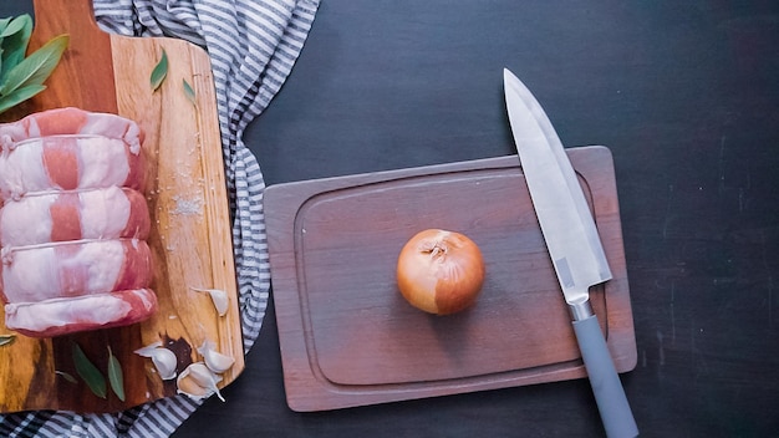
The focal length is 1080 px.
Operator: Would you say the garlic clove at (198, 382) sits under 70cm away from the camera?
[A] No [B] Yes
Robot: A
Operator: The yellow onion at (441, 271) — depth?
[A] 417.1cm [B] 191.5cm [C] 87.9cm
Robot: C
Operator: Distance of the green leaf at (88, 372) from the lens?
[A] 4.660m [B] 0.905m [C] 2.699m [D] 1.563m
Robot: B
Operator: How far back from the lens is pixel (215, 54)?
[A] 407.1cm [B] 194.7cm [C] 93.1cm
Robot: C
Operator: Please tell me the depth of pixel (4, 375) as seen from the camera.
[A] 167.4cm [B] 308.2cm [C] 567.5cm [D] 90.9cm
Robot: D
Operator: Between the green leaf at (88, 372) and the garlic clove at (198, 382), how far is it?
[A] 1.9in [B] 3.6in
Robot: B
